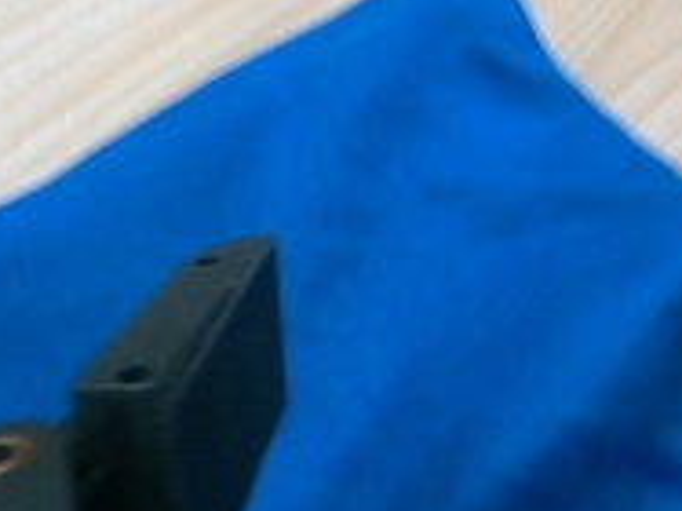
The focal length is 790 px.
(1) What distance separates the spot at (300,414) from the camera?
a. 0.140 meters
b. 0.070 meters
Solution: a. 0.140 meters
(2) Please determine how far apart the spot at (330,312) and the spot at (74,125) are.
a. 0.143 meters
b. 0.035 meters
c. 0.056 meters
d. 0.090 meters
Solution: d. 0.090 meters
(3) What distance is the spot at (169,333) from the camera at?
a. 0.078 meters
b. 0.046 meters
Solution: a. 0.078 meters
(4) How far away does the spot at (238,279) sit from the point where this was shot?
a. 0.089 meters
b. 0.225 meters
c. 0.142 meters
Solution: a. 0.089 meters
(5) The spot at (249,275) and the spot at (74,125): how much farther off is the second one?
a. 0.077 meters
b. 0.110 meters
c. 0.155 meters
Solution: b. 0.110 meters
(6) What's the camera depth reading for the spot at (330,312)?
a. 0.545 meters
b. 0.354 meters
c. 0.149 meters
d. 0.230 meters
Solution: c. 0.149 meters
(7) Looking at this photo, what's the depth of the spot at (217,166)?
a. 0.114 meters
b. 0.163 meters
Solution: b. 0.163 meters
